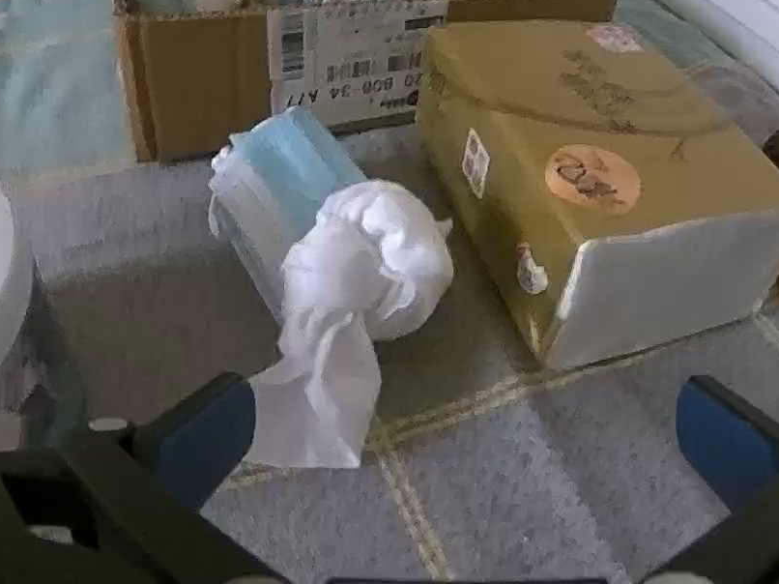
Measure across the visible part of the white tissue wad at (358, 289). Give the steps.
True span ≈ 8.8 cm
Endpoints: (270, 464), (407, 192)
Span in pixels = √((407 − 270)² + (464 − 192)²) = 305 px
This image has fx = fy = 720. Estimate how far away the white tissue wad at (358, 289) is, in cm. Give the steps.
Depth = focal length × true span ÷ span in pixels = 720 × 8.8 ÷ 305 = 20.8 cm
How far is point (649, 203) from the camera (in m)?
0.210
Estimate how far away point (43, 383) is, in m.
0.166
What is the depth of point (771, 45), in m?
0.436
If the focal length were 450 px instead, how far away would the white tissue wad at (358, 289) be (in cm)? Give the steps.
Depth = focal length × true span ÷ span in pixels = 450 × 8.8 ÷ 305 = 13.0 cm
